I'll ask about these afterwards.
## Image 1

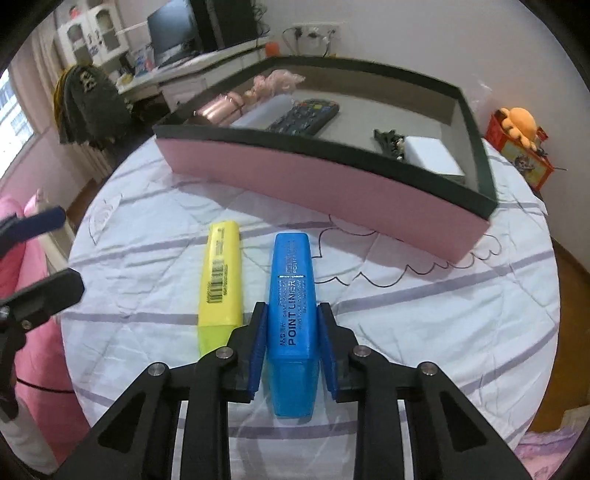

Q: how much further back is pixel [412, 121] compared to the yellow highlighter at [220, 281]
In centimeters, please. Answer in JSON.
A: {"result_cm": 8.5}
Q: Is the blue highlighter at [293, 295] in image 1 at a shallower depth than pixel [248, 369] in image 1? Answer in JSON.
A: {"result": false}
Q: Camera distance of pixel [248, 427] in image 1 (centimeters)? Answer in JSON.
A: {"result_cm": 9.3}
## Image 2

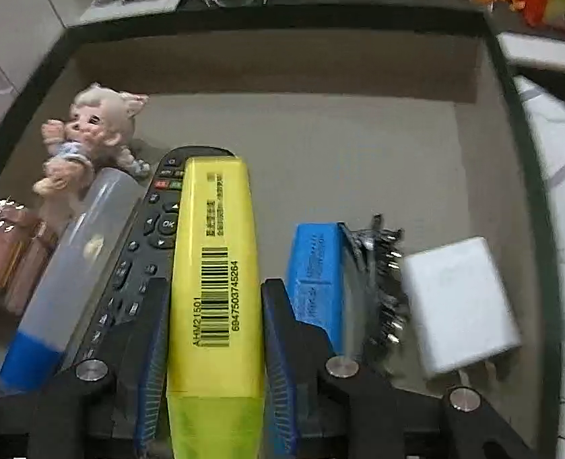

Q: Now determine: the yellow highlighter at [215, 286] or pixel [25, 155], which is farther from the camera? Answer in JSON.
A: {"result": "pixel [25, 155]"}
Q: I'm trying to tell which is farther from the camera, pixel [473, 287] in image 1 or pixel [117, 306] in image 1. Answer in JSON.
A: {"result": "pixel [117, 306] in image 1"}
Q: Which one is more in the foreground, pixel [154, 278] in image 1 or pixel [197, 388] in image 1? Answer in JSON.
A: {"result": "pixel [197, 388] in image 1"}
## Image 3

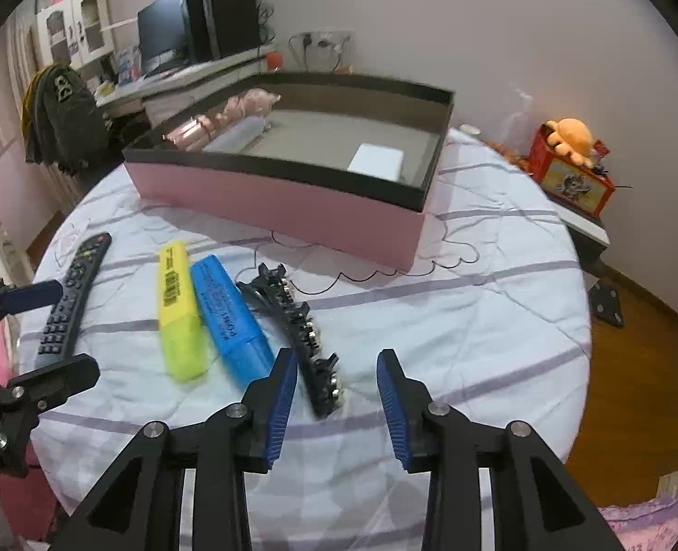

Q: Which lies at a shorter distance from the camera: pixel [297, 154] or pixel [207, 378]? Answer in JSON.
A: {"result": "pixel [207, 378]"}
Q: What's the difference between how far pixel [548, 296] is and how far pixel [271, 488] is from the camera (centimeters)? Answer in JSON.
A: {"result_cm": 6.0}
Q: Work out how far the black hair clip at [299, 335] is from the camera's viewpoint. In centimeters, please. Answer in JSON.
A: {"result_cm": 13.5}
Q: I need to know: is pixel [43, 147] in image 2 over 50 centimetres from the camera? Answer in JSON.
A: {"result": false}
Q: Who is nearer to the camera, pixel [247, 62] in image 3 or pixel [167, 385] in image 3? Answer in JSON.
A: {"result": "pixel [167, 385] in image 3"}
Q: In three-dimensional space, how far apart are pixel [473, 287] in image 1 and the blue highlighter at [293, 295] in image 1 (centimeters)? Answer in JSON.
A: {"result_cm": 12.0}
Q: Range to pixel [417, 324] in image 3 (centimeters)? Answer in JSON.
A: {"result_cm": 14.9}
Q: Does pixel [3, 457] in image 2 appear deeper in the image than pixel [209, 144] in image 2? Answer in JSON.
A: {"result": false}
